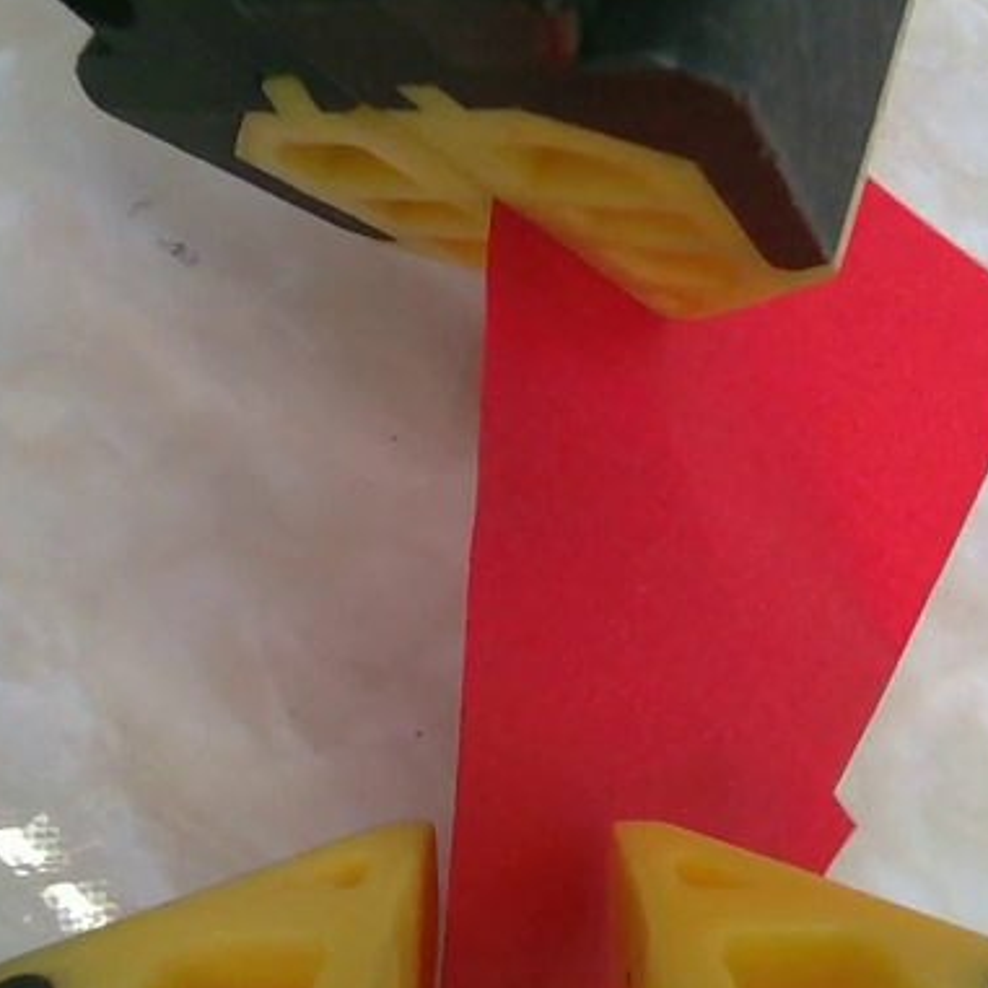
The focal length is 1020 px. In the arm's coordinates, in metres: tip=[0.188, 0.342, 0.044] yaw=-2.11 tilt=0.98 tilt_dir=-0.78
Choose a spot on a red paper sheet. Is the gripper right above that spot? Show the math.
Red paper sheet: pixel (724, 501)
Where the gripper would land: (467, 895)
Gap right in the picture ≈ 0.036 m
Gap up in the picture ≈ 0.052 m
Picture right, in the arm's axes = (cos(yaw), sin(yaw)) = (cos(-2.11), sin(-2.11)) = (-0.513, -0.858)
Picture up, in the arm's axes = (-sin(yaw), cos(yaw)) = (0.858, -0.513)
Move = gap right * picture right + gap up * picture up = 0.036 * (-0.513, -0.858) + 0.052 * (0.858, -0.513) = (0.026, -0.058) m
Goal = tip + move = (0.188, 0.342) + (0.026, -0.058) = (0.214, 0.284) m
Distance to move = sqrt(0.026^2 + (-0.058)^2) = 0.064 m
Lined up (within 0.02 m)? 0.064 >= 0.02, so no
